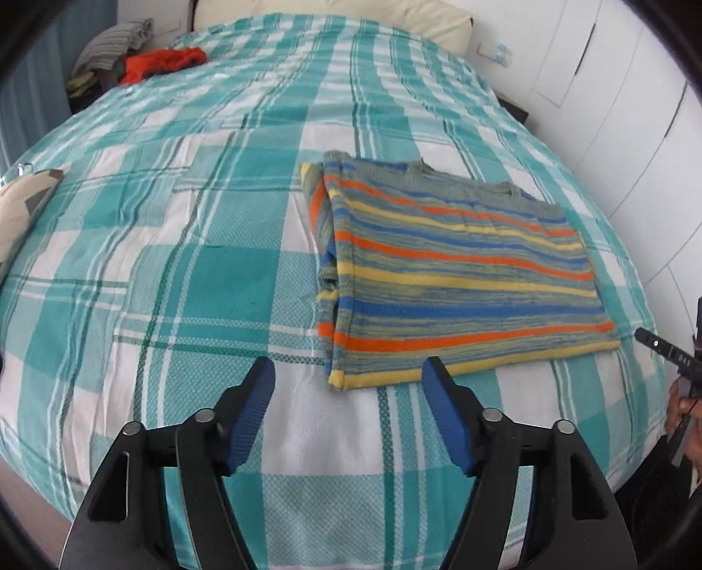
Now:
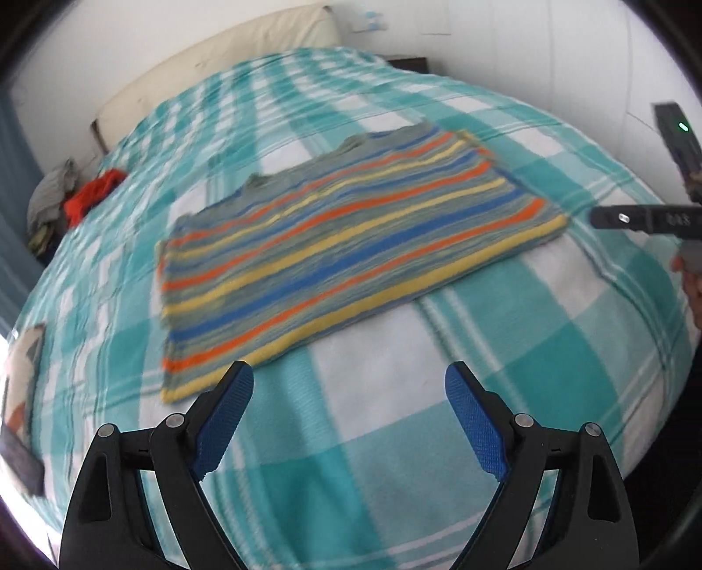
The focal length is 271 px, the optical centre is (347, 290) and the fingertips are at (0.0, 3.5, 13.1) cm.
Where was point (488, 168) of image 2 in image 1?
[591, 279]
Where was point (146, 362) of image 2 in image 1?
[276, 311]
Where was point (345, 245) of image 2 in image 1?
[521, 295]
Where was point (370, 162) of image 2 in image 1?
[524, 221]
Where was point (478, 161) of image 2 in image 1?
[587, 269]
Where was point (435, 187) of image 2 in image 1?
[564, 276]
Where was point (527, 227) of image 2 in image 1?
[602, 338]
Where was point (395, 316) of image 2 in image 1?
[542, 368]
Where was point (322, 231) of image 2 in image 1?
[508, 273]
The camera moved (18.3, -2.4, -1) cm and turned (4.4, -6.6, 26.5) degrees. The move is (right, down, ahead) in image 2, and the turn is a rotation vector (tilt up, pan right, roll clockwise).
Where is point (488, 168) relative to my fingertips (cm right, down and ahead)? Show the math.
In image 1: (591, 279)
Lens distortion: too large to triangulate
Depth by eye ≈ 24.9 cm
Right of the camera ≈ 15.7 cm
Down from the camera ≈ -13.6 cm
Offset = (right, down, depth) - fingertips = (15.7, -13.6, 24.9) - (0.0, 3.5, 13.1) = (15.7, -17.1, 11.8) cm
Between the fingers? no
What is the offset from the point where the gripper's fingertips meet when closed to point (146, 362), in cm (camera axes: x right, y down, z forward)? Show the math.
In image 1: (276, 311)
Lens distortion: too large to triangulate
Depth by eye ≈ 20.1 cm
Right of the camera ≈ -19.3 cm
Down from the camera ≈ 6.9 cm
Offset = (right, down, depth) - fingertips = (-19.3, 6.9, 20.1) - (0.0, 3.5, 13.1) = (-19.3, 3.4, 7.0) cm
Between the fingers? no
